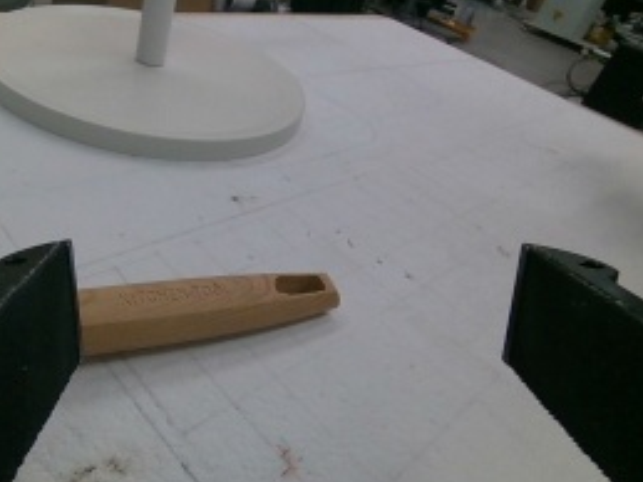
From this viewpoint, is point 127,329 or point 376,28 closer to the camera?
point 127,329

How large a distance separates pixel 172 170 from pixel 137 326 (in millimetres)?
122

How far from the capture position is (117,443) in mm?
144

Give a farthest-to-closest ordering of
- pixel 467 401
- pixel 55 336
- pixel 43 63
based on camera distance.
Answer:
pixel 43 63 > pixel 467 401 > pixel 55 336

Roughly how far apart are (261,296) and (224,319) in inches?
0.67

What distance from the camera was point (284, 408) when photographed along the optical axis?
0.174m

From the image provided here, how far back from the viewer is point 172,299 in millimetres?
173

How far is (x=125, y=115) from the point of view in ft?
0.894

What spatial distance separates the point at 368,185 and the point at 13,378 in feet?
0.871

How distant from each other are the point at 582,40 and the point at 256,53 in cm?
521.7

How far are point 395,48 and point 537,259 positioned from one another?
0.541 metres

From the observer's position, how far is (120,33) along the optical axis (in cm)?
36.1

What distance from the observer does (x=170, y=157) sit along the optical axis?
27.2 cm

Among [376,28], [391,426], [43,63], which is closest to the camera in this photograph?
[391,426]

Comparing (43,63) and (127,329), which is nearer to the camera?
(127,329)

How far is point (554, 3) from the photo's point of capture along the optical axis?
498.7 centimetres

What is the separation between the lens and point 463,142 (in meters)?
0.423

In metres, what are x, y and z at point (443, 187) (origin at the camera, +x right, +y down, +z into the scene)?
(0.074, -0.033, 0.350)

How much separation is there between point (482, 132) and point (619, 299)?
1.303 feet

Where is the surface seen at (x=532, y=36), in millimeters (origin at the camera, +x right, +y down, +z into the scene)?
(1767, -1744, 4901)

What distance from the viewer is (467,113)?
487 mm

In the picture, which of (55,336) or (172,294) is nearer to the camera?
(55,336)

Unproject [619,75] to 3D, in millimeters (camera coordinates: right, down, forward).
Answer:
(1447, -813, 2895)
